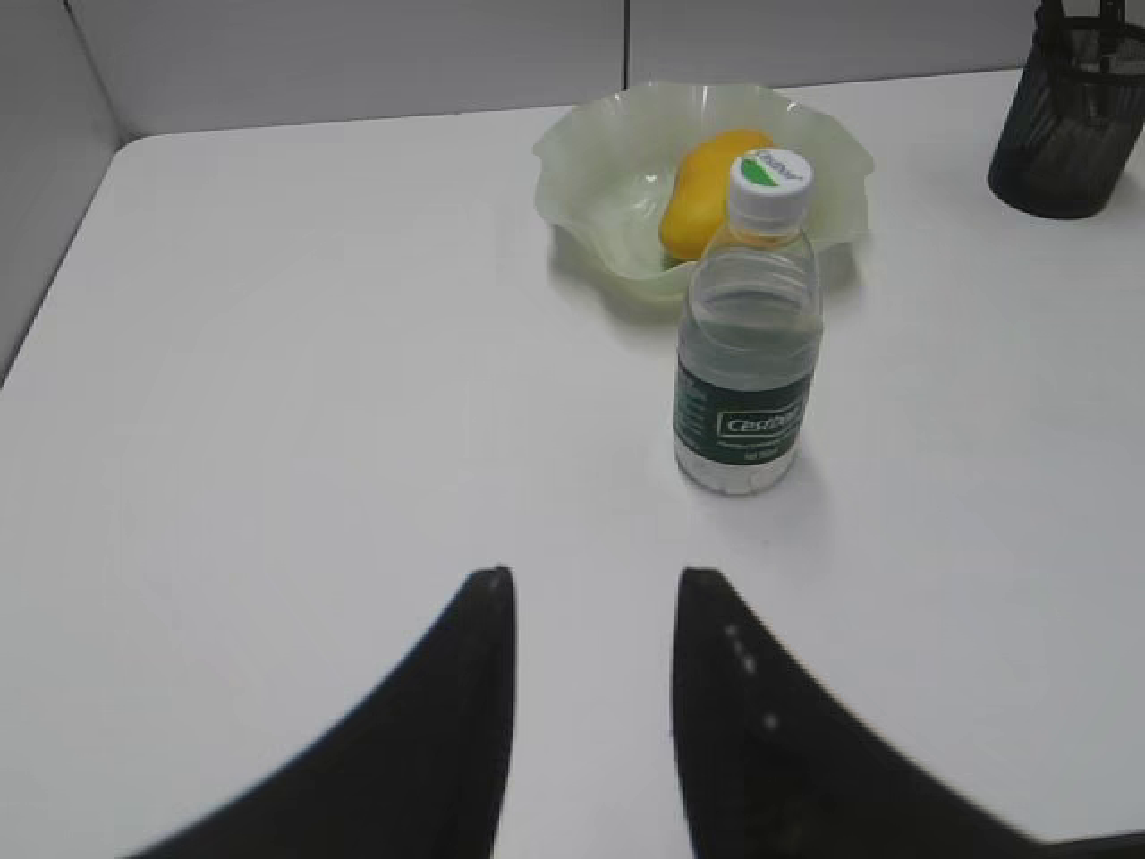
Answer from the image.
Is the width of the bottle under 3 inches?
Answer:
yes
depth check: moving the bottle to the mango, does it go closer to the camera or farther from it?
Answer:
farther
